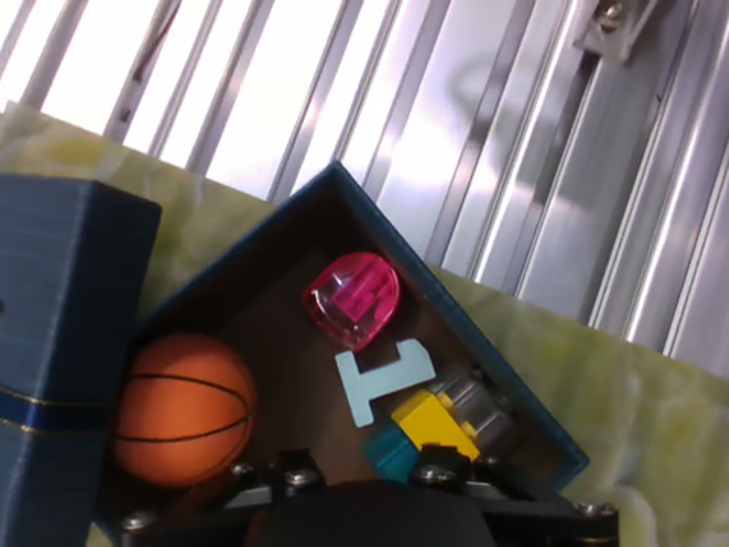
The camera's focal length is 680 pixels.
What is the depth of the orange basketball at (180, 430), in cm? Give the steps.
Actual span ≈ 5.7 cm
Edges: (163, 484), (211, 339)
Span in pixels = √((211 − 163)² + (484 − 339)²) = 153 px
Distance from the camera = focal length × actual span ÷ span in pixels = 680 × 5.7 ÷ 153 = 25.3 cm
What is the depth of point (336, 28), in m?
0.33
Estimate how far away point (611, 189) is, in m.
0.34
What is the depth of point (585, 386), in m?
0.33
